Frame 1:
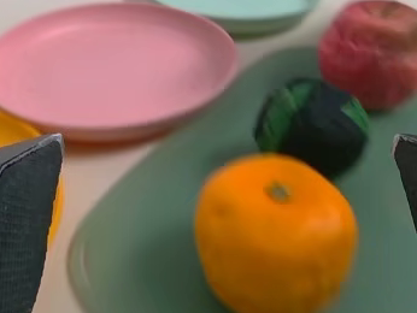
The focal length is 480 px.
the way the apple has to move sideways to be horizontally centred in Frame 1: left.
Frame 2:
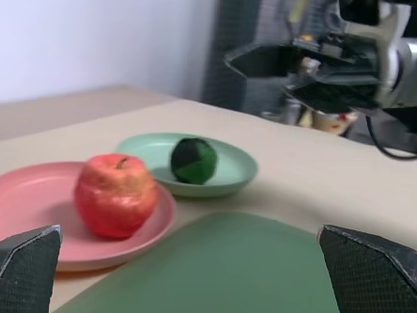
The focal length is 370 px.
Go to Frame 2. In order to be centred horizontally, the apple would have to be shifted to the right.
